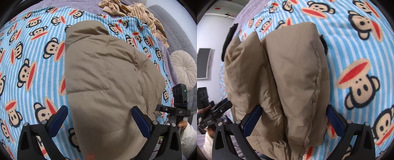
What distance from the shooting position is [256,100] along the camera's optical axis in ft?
0.33

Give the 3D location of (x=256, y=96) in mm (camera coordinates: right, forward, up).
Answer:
(-53, 97, -17)

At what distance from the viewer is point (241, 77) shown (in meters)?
0.07

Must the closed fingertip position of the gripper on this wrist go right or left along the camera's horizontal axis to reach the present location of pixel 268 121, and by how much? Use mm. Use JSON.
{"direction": "left", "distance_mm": 39}

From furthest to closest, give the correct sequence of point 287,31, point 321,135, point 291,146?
point 321,135 > point 291,146 > point 287,31

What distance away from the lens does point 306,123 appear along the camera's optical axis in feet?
0.23

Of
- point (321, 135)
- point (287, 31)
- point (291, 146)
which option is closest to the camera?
point (287, 31)

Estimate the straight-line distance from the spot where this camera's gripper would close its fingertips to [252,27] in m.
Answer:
0.46

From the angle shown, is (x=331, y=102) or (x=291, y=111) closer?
(x=291, y=111)

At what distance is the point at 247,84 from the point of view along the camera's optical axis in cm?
8.1

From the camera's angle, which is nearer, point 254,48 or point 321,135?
point 254,48

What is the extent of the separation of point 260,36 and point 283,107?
0.973 ft

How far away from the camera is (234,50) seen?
0.07 meters

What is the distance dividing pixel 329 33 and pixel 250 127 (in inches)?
7.46

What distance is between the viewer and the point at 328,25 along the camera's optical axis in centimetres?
10.2

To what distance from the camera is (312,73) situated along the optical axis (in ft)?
0.21

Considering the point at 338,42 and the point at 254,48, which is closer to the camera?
the point at 254,48

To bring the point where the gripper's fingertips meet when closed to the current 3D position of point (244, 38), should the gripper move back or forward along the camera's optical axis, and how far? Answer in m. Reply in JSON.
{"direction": "forward", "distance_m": 0.201}

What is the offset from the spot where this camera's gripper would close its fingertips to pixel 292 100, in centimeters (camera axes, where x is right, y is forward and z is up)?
(-0.2, -6.1, 2.1)

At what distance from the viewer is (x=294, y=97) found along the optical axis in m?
0.07

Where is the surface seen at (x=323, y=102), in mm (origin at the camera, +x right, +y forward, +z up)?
(41, 97, -26)

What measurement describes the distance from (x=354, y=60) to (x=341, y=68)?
0.102 ft

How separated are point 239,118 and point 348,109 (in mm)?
246

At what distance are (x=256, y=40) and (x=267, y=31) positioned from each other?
0.20 meters

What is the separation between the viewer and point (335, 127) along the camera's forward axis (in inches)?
2.71

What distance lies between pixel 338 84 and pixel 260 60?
12.1 centimetres

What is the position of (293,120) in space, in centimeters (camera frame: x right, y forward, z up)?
(0.0, 7.5, -4.0)
